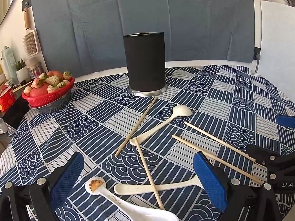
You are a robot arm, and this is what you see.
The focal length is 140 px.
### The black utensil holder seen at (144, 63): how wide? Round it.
4in

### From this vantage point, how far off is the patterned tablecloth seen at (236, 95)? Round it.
13in

